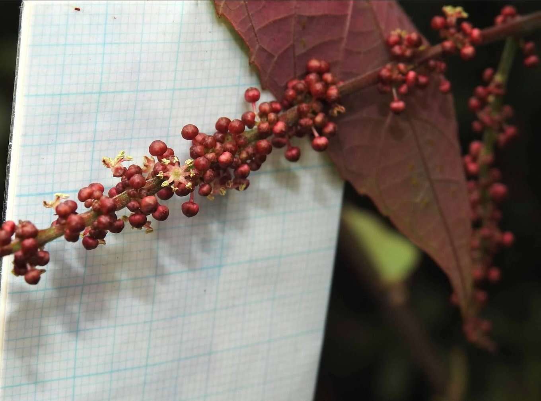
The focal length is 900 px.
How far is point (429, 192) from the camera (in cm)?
8.9
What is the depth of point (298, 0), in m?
0.08
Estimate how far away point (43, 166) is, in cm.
7.6
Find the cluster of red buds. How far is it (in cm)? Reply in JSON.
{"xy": [486, 193], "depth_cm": 9.6}
